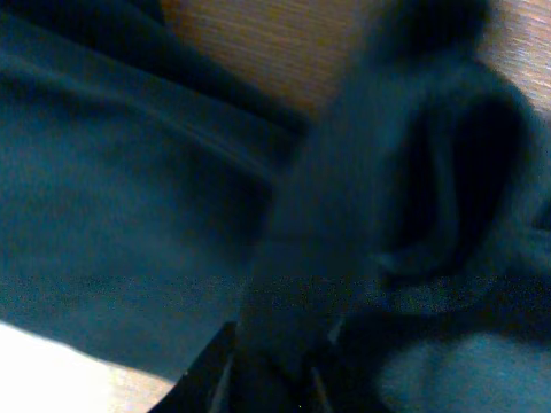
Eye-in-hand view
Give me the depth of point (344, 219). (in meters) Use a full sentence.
Relative to the camera, point (344, 219) sits at a depth of 0.157m.
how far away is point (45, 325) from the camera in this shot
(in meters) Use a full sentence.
From the lens, point (45, 325) is about 0.168m away.
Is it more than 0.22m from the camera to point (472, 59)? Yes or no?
No
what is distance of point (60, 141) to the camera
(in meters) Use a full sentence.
Point (60, 141) sits 0.159m from the camera.
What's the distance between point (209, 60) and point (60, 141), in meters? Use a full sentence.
As the crow flies, point (209, 60) to point (60, 141) is 0.074m.
